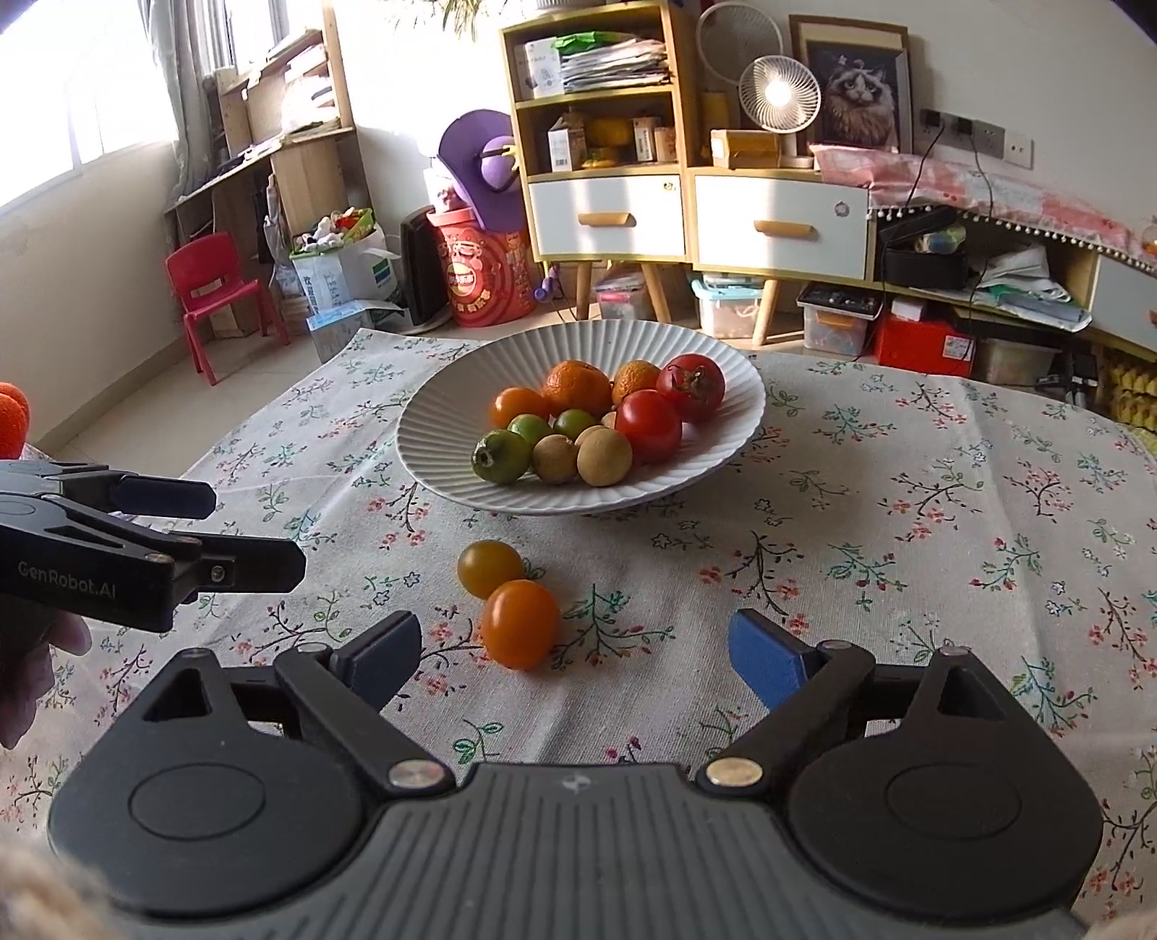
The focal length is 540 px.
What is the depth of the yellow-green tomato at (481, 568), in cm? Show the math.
True size ≈ 2.8 cm
Opposite edges: (460, 582), (514, 550)
Size in the image = √((514 − 460)² + (582 − 550)²) = 63 px
Depth = focal length × true size ÷ size in the image = 540 × 2.8 ÷ 63 = 24.0 cm
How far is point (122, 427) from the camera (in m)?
1.423
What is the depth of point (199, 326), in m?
1.942
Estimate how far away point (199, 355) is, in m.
1.499
